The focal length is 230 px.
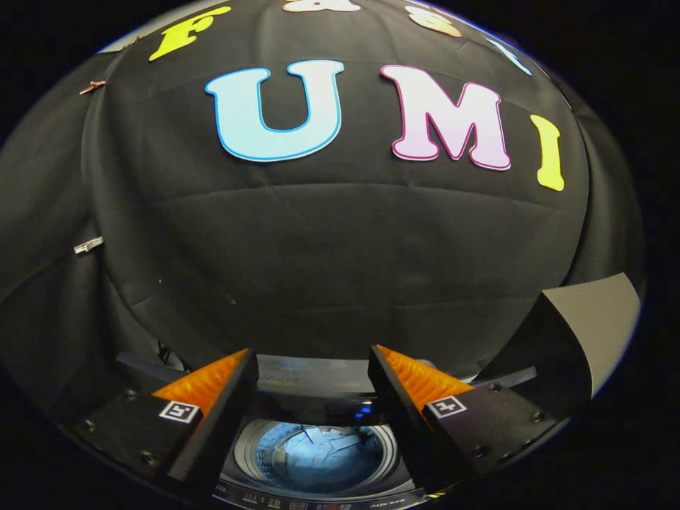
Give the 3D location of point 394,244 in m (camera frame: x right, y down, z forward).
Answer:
(0.124, -0.028, 0.504)

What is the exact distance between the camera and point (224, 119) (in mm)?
366

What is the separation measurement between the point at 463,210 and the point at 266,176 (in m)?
0.451

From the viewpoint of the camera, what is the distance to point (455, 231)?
1.604ft

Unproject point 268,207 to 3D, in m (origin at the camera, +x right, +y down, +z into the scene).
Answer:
(-0.154, -0.121, 0.473)

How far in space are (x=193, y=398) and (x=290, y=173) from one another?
46.4cm

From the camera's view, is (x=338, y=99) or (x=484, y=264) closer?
(x=338, y=99)

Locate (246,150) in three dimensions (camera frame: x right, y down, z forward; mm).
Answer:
(-190, -257, 406)

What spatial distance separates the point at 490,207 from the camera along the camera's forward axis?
0.460 metres

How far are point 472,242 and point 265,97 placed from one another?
1.998ft

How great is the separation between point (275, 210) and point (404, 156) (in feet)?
1.012

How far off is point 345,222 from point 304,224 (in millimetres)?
89

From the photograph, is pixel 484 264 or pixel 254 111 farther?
pixel 484 264

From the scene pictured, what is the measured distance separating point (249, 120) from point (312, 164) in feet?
0.608

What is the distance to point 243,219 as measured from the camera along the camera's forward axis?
482 mm

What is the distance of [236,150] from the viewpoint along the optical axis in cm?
40.3

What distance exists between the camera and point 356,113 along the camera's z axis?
1.254 feet

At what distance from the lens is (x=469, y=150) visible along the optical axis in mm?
405

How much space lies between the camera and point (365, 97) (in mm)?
362

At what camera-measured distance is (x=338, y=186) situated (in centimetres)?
45.6
